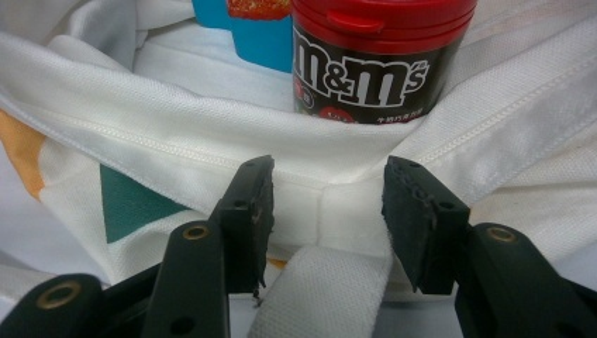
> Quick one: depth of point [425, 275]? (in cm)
approx. 7.2 centimetres
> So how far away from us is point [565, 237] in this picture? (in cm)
approx. 10.6 centimetres
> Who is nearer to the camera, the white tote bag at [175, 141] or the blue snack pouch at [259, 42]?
the white tote bag
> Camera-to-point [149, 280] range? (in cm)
approx. 6.4 centimetres
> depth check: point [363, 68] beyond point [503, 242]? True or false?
true
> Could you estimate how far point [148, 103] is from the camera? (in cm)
approx. 10.7 centimetres
